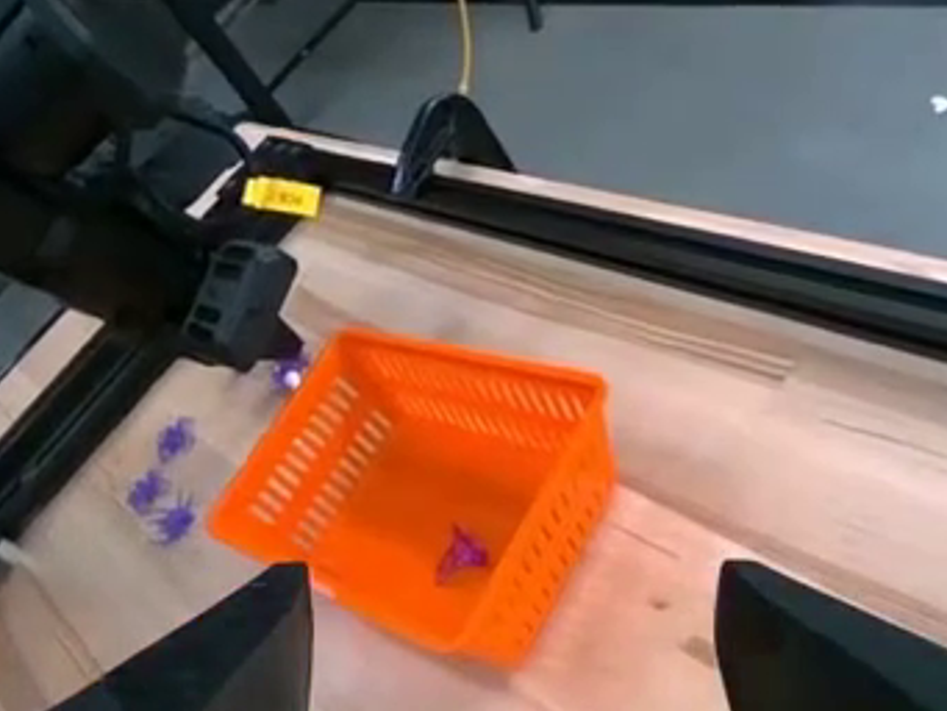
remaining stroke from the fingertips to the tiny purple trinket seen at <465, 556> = 9 inches.
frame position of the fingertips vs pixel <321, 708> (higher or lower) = Higher.
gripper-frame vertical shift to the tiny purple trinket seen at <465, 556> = Down 5 inches.
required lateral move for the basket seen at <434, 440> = Left.
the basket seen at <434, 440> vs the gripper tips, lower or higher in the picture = Higher.
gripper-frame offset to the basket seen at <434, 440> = Left 1 inch, down 4 inches, forward 12 inches.
